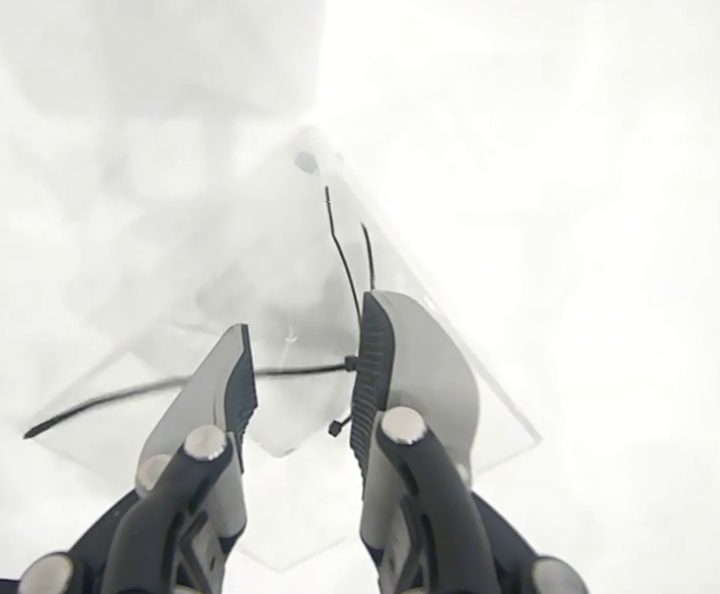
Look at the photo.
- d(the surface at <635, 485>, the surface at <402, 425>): 20.0 cm
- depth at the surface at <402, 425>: 7.6 cm
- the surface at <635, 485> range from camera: 22.2 cm
